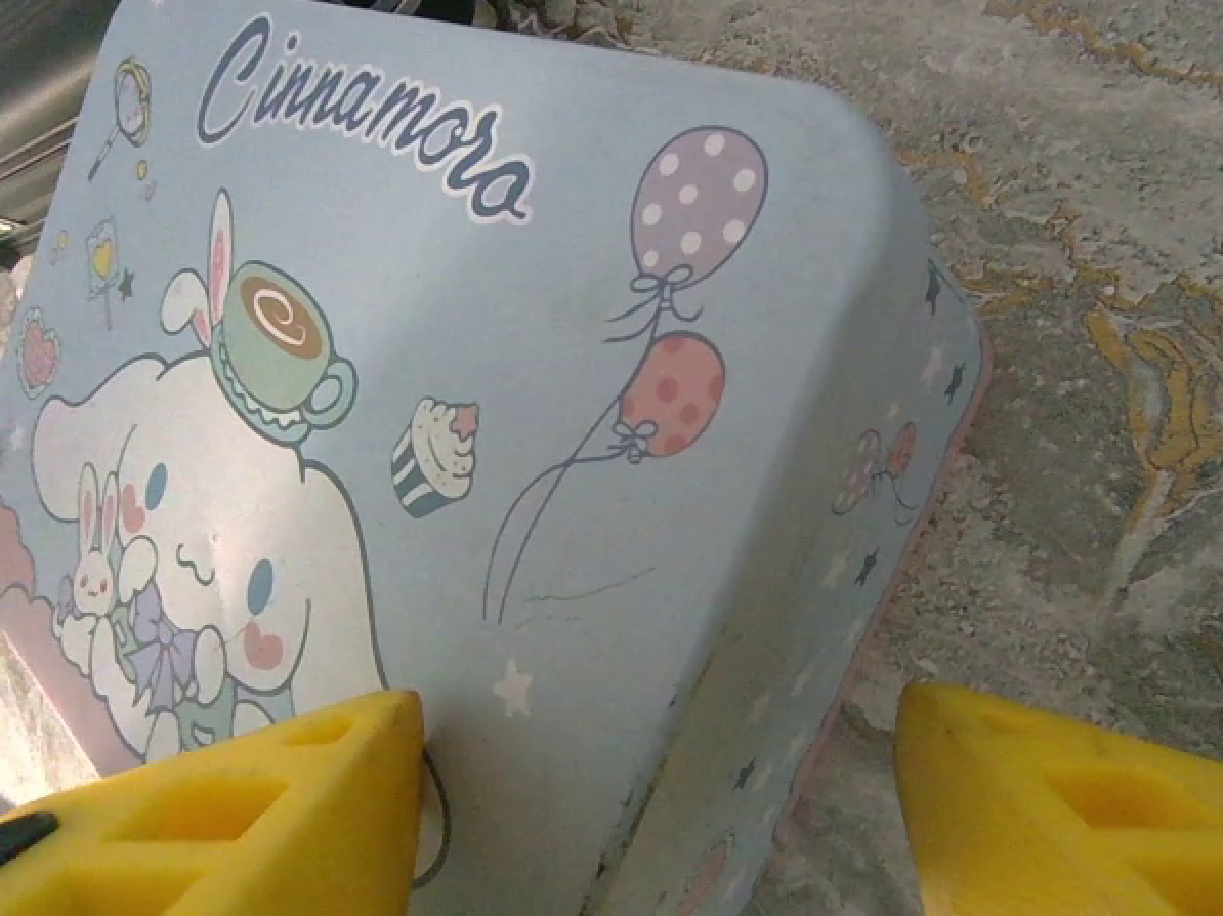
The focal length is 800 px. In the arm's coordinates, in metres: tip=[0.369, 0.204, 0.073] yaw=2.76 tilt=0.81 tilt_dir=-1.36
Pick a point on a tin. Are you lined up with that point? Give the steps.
Tin: pixel (515, 343)
Going straight down, the gripper lands at: (667, 728)
Gap right in the image ≈ -0.009 m
Gap up in the image ≈ 0.045 m
Image right, in the arm's axes = (cos(yaw), sin(yaw)) = (cos(2.76), sin(2.76)) = (-0.928, 0.372)
Image up, in the arm's axes = (-sin(yaw), cos(yaw)) = (-0.372, -0.928)
Move = gap right × image right + gap up × image up = -0.009 × (-0.928, 0.372) + 0.045 × (-0.372, -0.928) = (-0.008, -0.045) m
Target = tip + move = (0.369, 0.204) + (-0.008, -0.045) = (0.361, 0.159) m
Length of the move = √((-0.008)² + (-0.045)²) = 0.046 m
Lined up (within 0.02 m)? 0.046 ≥ 0.02, so no
